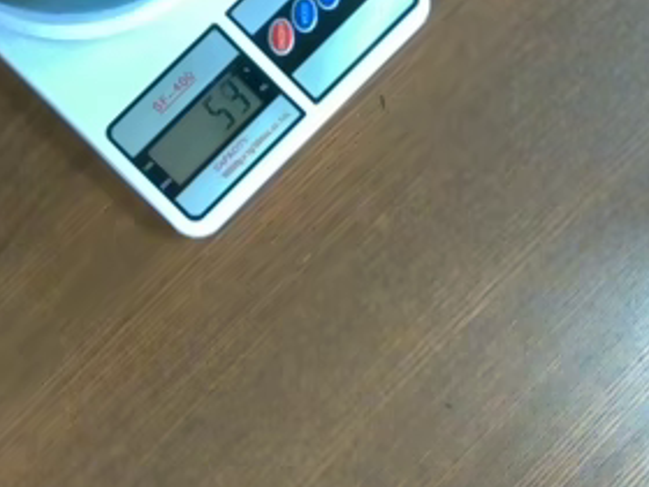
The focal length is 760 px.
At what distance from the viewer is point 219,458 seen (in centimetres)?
31.5

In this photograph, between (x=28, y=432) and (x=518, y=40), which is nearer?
(x=28, y=432)

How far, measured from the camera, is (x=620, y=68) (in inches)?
14.58

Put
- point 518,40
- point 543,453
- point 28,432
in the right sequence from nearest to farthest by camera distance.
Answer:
point 28,432 < point 543,453 < point 518,40

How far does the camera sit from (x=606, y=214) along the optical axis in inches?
14.03

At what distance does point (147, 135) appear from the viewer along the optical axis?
0.317 m

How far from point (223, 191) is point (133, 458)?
121 mm

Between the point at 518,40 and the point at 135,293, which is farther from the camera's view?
the point at 518,40

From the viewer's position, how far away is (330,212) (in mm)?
341

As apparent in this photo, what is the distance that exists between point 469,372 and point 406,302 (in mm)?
40

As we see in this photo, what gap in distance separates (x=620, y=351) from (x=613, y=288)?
2.7 cm

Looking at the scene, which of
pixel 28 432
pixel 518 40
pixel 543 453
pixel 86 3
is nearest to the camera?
pixel 86 3

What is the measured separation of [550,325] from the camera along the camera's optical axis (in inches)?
13.55

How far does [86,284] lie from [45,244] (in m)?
0.026

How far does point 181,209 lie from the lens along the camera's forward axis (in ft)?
1.039

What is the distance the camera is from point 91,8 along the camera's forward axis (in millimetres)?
290

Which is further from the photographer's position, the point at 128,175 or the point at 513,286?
the point at 513,286

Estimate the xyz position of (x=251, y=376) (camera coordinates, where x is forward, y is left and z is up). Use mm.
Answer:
(324, 32, -58)

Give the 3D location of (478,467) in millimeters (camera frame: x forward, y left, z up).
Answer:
(329, -65, -96)

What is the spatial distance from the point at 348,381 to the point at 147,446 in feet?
0.300

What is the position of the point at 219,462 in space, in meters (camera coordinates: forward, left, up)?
(0.315, 0.045, -0.094)

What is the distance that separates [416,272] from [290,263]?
0.181 ft

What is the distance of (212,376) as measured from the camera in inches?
12.65
